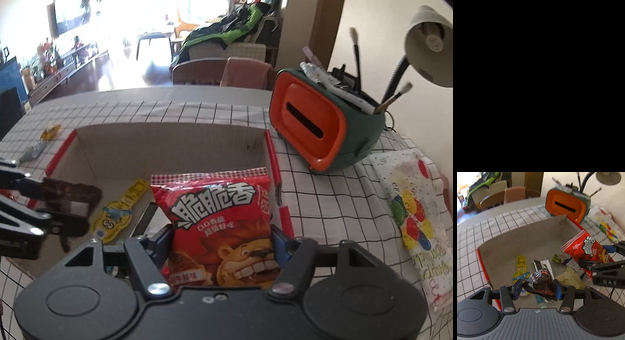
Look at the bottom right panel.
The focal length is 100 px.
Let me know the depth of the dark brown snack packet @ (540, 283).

around 0.132 metres

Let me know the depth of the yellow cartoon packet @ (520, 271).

around 0.265 metres

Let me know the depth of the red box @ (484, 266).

around 0.162 metres

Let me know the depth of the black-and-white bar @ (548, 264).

around 0.277 metres

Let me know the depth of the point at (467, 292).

around 0.215 metres

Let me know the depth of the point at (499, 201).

around 0.583 metres

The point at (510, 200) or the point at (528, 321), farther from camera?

the point at (510, 200)

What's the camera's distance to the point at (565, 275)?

around 0.247 metres

